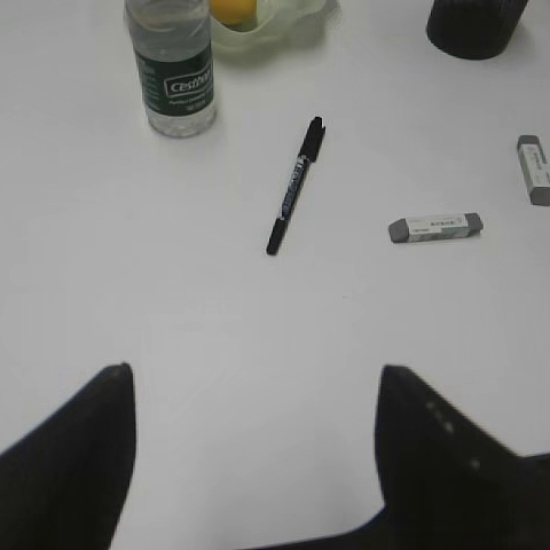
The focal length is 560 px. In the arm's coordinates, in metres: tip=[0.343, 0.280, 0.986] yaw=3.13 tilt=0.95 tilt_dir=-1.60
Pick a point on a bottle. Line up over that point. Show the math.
Bottle: pixel (169, 29)
Spot straight below the gripper: (235, 541)
Offset right in the picture ≈ -0.053 m
Offset up in the picture ≈ 0.302 m
Picture right, in the arm's axes = (cos(yaw), sin(yaw)) = (cos(3.13), sin(3.13)) = (-1.000, 0.012)
Picture up, in the arm's axes = (-sin(yaw), cos(yaw)) = (-0.012, -1.000)
Move = offset right · picture right + offset up · picture up = -0.053 · (-1.000, 0.012) + 0.302 · (-0.012, -1.000) = (0.049, -0.303) m
New position = tip + move = (0.343, 0.280) + (0.049, -0.303) = (0.392, -0.023) m
Length of the move = √(0.049² + (-0.303)²) = 0.307 m
Already lined up (within 0.02 m)? 0.307 ≥ 0.02, so no
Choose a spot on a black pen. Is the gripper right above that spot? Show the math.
Black pen: pixel (314, 138)
Spot straight below the gripper: (235, 541)
Offset right in the picture ≈ 0.060 m
Offset up in the picture ≈ 0.294 m
Picture right, in the arm's axes = (cos(yaw), sin(yaw)) = (cos(3.13), sin(3.13)) = (-1.000, 0.012)
Picture up, in the arm's axes = (-sin(yaw), cos(yaw)) = (-0.012, -1.000)
Move = offset right · picture right + offset up · picture up = 0.060 · (-1.000, 0.012) + 0.294 · (-0.012, -1.000) = (-0.064, -0.293) m
New position = tip + move = (0.343, 0.280) + (-0.064, -0.293) = (0.279, -0.013) m
Length of the move = √((-0.064)² + (-0.293)²) = 0.300 m
Lined up (within 0.02 m)? 0.300 ≥ 0.02, so no
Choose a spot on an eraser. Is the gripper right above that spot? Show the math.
Eraser: pixel (541, 188)
Spot straight below the gripper: (235, 541)
Offset right in the picture ≈ 0.227 m
Offset up in the picture ≈ 0.242 m
Picture right, in the arm's axes = (cos(yaw), sin(yaw)) = (cos(3.13), sin(3.13)) = (-1.000, 0.012)
Picture up, in the arm's axes = (-sin(yaw), cos(yaw)) = (-0.012, -1.000)
Move = offset right · picture right + offset up · picture up = 0.227 · (-1.000, 0.012) + 0.242 · (-0.012, -1.000) = (-0.230, -0.239) m
New position = tip + move = (0.343, 0.280) + (-0.230, -0.239) = (0.113, 0.041) m
Length of the move = √((-0.230)² + (-0.239)²) = 0.332 m
Lined up (within 0.02 m)? 0.332 ≥ 0.02, so no
